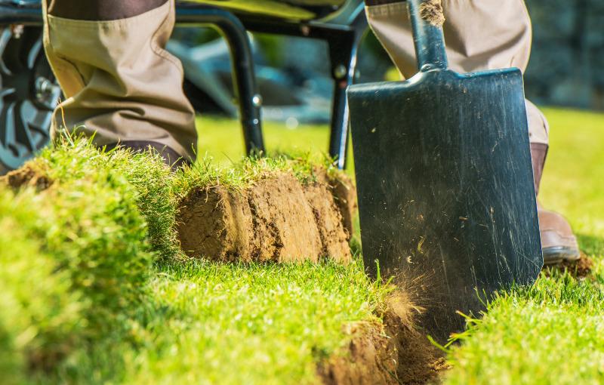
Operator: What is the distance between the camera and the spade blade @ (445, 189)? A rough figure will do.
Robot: ~111 cm.
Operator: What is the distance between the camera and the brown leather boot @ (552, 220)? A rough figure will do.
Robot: ~131 cm.
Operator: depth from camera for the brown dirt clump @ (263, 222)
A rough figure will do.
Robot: ~122 cm.
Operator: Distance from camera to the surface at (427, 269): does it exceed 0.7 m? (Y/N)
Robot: Y.
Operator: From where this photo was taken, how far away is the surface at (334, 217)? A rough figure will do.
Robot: ~135 cm.
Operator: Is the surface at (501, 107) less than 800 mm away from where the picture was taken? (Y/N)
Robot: N.
